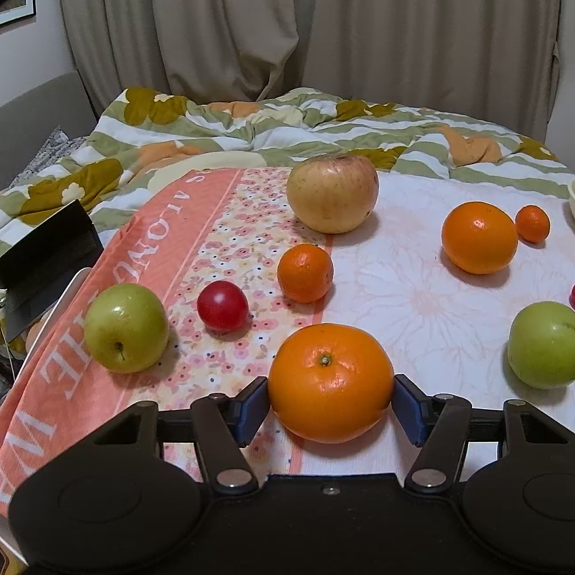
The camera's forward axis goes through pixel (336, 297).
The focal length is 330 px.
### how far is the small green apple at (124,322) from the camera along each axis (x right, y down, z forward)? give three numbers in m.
(-0.114, 0.008, 0.156)

